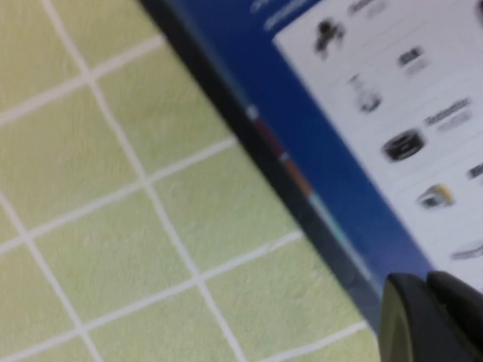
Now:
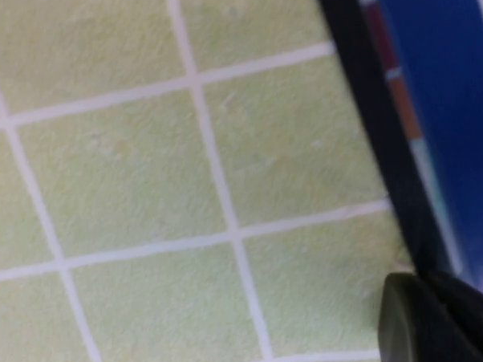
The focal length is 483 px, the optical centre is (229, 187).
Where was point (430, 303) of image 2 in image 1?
on the gripper
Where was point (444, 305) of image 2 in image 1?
on the gripper
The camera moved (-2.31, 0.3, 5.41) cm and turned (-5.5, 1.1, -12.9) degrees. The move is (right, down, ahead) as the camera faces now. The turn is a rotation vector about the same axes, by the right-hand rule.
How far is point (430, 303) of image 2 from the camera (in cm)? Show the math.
Same point in image 1: it moves with the camera, so can't triangulate
Depth by eye ≈ 9.3 cm
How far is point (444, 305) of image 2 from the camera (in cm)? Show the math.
Same point in image 1: it moves with the camera, so can't triangulate
Depth by eye ≈ 9.5 cm
